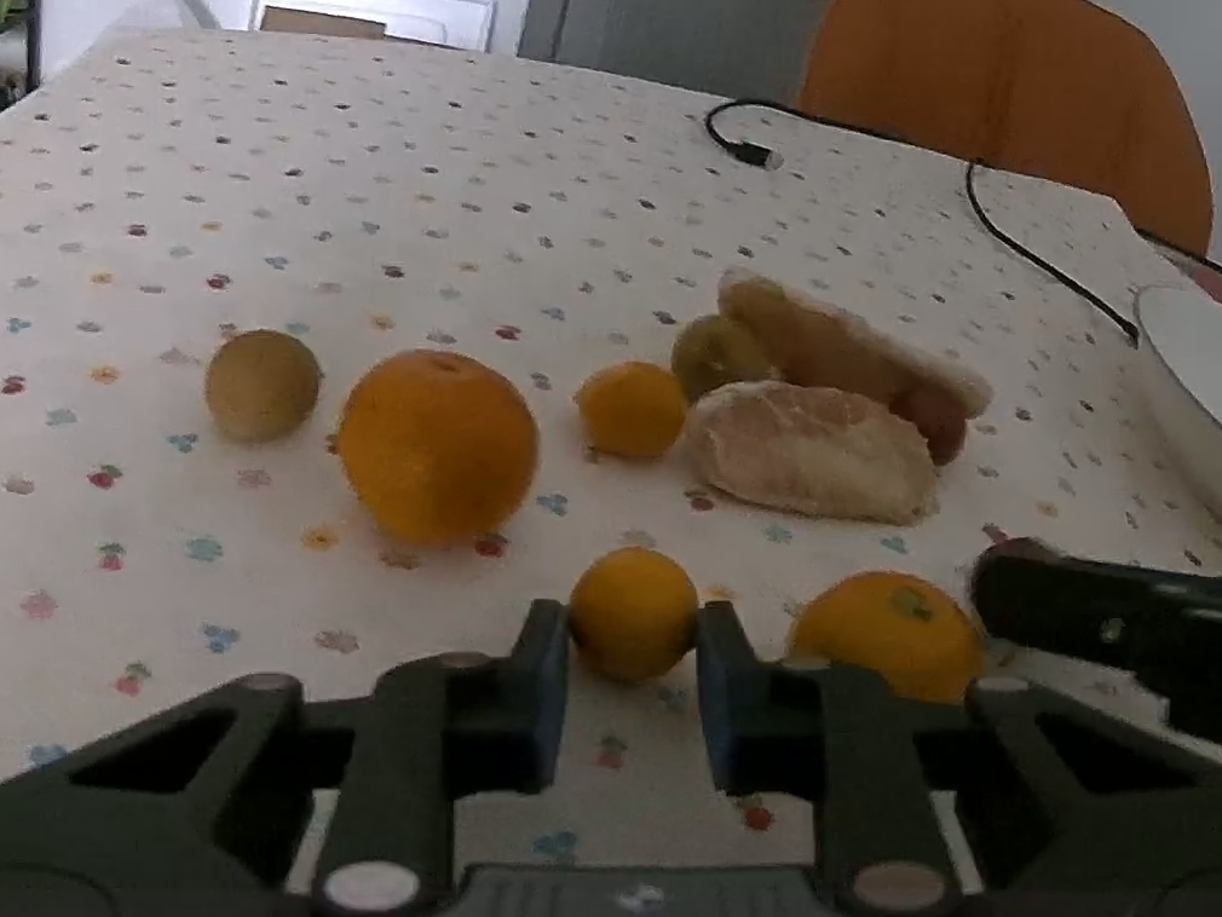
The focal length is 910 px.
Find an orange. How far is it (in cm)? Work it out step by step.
Position in the image: (436, 434)
Edge pixels: (394, 357), (483, 534)
Apparent span = sqrt((483 - 394)^2 + (534 - 357)^2) = 198 px
Physical span ≈ 4.1 cm
Distance from the camera = focal length * physical span / apparent span = 910 * 4.1 / 198 = 18.8 cm
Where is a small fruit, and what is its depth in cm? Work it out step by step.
Position in the image: (630, 615)
Edge pixels: (606, 556), (665, 674)
Apparent span = sqrt((665 - 606)^2 + (674 - 556)^2) = 132 px
Physical span ≈ 2.3 cm
Distance from the camera = focal length * physical span / apparent span = 910 * 2.3 / 132 = 15.9 cm
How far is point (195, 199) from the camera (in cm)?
28.7
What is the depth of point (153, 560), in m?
0.164
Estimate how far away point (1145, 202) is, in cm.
78.6
